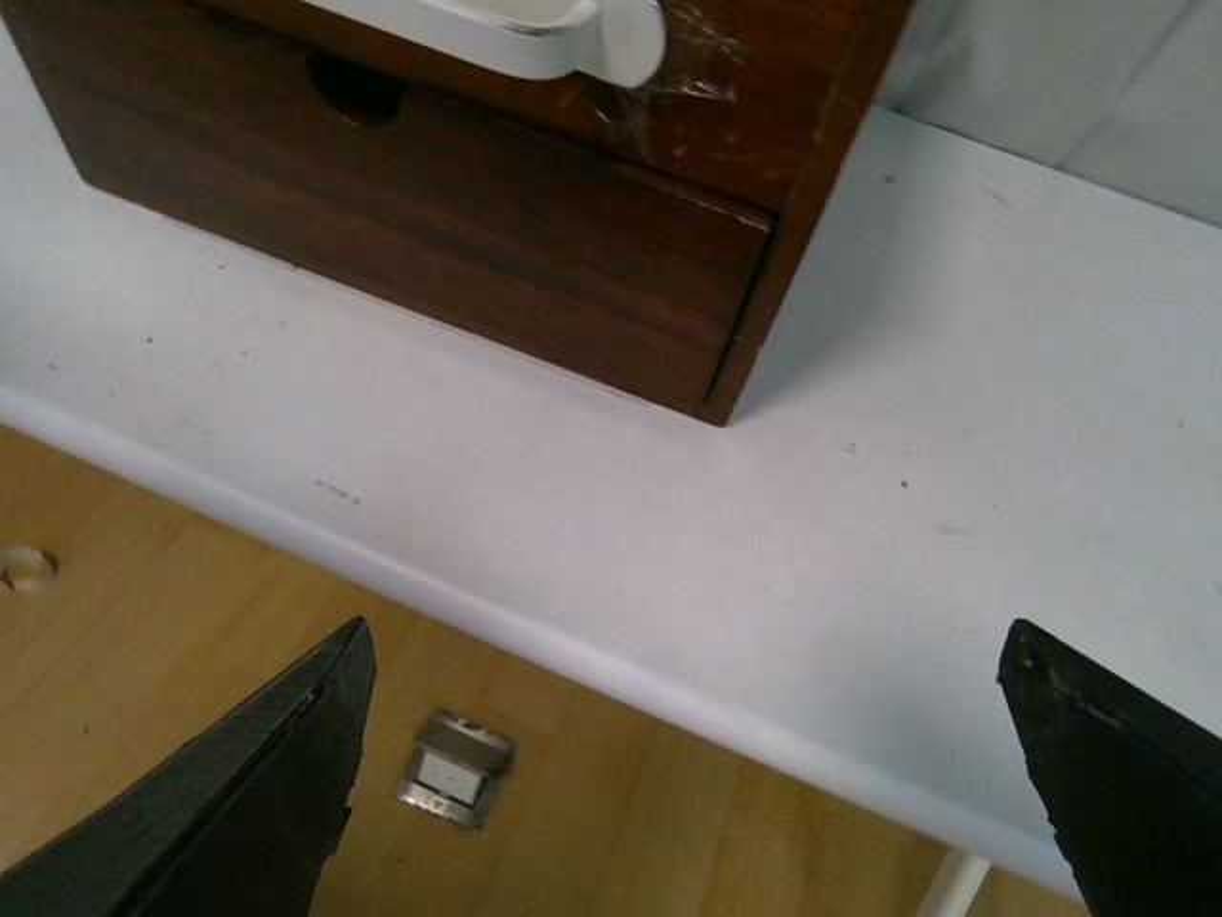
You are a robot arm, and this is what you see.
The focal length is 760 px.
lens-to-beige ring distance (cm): 105
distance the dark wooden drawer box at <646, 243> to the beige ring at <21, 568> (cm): 115
